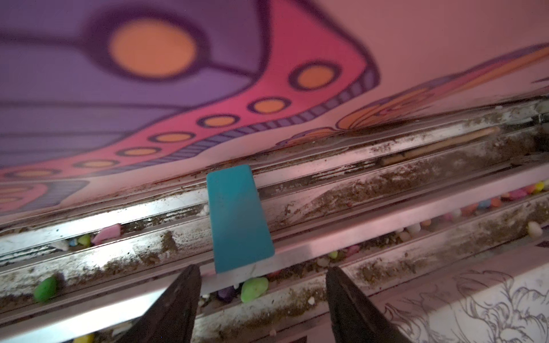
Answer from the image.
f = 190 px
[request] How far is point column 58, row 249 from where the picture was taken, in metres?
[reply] 0.106
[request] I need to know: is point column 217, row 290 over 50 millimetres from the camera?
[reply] yes
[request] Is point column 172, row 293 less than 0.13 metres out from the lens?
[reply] yes
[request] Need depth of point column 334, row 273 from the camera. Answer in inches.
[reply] 3.6
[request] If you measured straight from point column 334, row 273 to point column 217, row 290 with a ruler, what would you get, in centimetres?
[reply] 5.6
